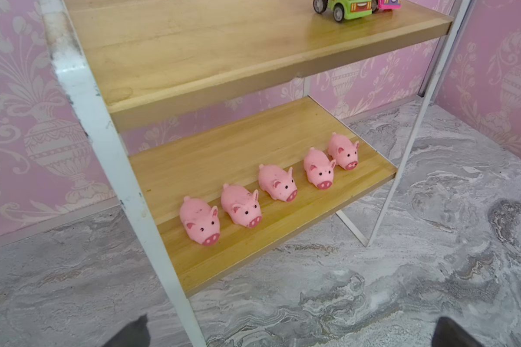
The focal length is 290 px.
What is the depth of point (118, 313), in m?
0.391
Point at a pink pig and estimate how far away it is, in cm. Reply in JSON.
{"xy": [199, 217], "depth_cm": 27.4}
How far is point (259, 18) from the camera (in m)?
0.229
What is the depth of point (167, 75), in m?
0.158
